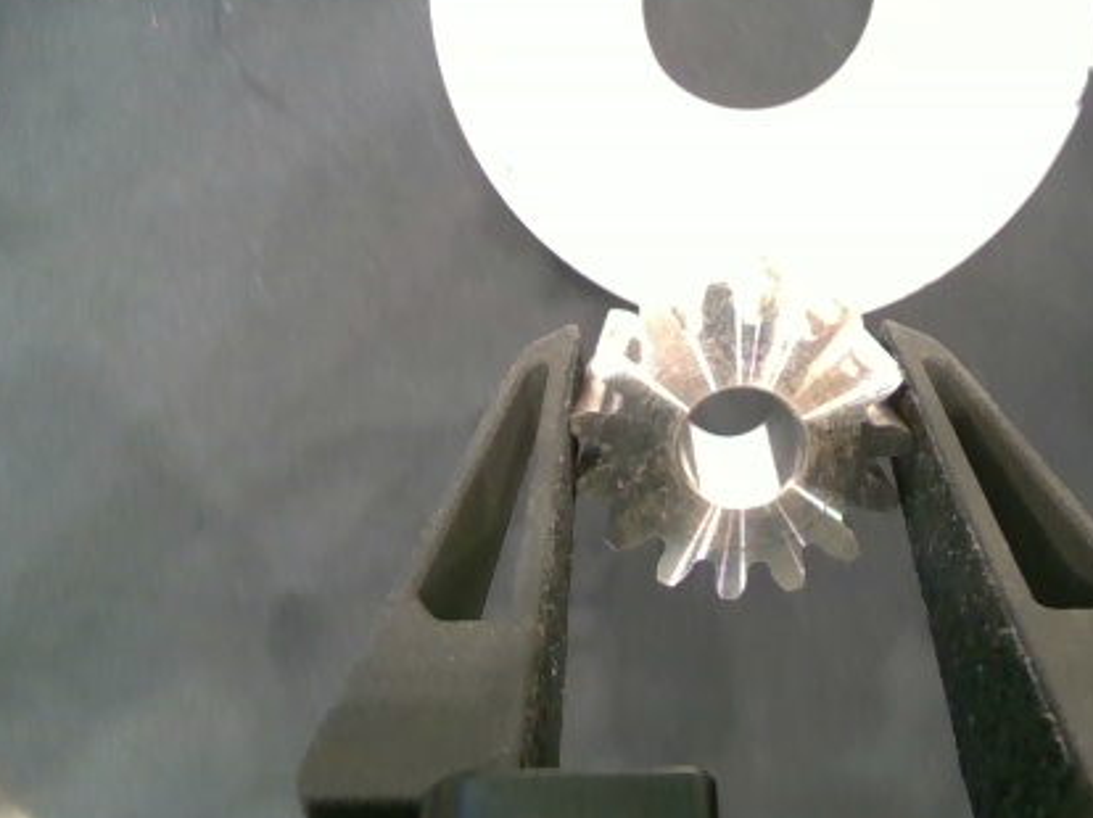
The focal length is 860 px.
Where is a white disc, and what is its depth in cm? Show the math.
Location: (859, 183)
Edge pixels: (458, 114), (1075, 114)
Size in the image = 1075 - 458 = 617 px
True size ~ 13.1 cm
Depth = focal length * true size / size in the image = 860 * 13.1 / 617 = 18.3 cm
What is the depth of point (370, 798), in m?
0.062
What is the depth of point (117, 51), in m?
0.198
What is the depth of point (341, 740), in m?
0.066
